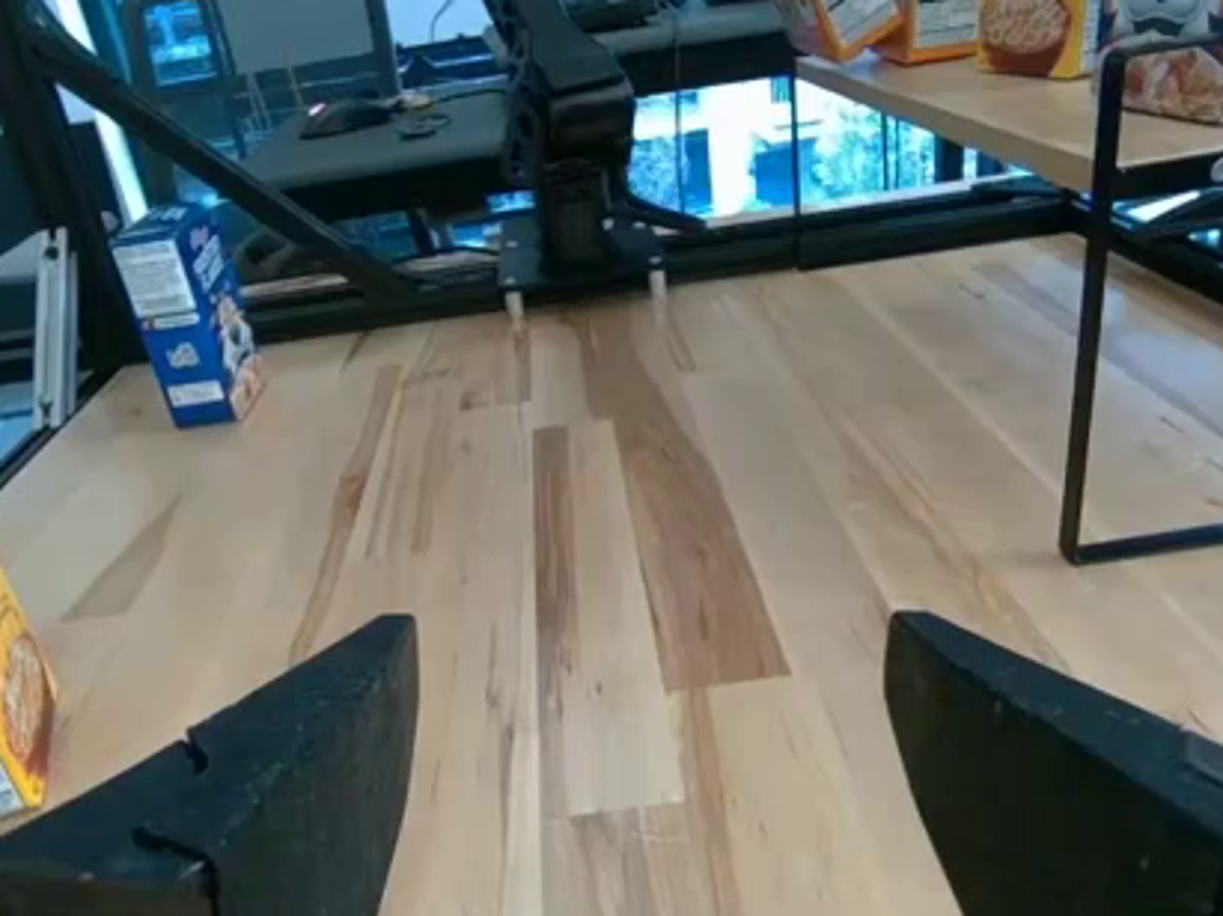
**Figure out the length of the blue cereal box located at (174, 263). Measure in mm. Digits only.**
131

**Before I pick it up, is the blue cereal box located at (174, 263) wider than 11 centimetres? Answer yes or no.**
no

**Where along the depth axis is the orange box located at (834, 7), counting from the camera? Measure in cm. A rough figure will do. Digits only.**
54

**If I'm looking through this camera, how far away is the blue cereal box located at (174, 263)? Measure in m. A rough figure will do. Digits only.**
0.55

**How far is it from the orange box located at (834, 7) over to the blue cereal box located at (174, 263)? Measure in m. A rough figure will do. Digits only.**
0.40

